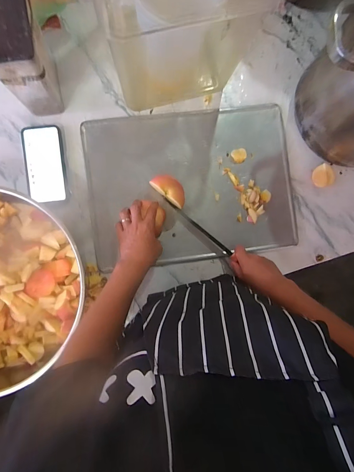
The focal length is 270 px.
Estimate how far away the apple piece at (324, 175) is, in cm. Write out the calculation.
Edges: (323, 163), (323, 187)
Real size parallel to the image plane ≈ 5.6 cm
Size in pixels = 187 − 163 = 24 px
Depth = focal length × real size ÷ size in pixels = 270 × 5.6 ÷ 24 = 63.0 cm
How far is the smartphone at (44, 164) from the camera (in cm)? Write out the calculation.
Edges: (40, 126), (49, 202)
Real size parallel to the image plane ≈ 16.3 cm
Size in pixels = √((49 − 40)² + (202 − 126)²) = 77 px
Depth = focal length × real size ÷ size in pixels = 270 × 16.3 ÷ 77 = 57.2 cm
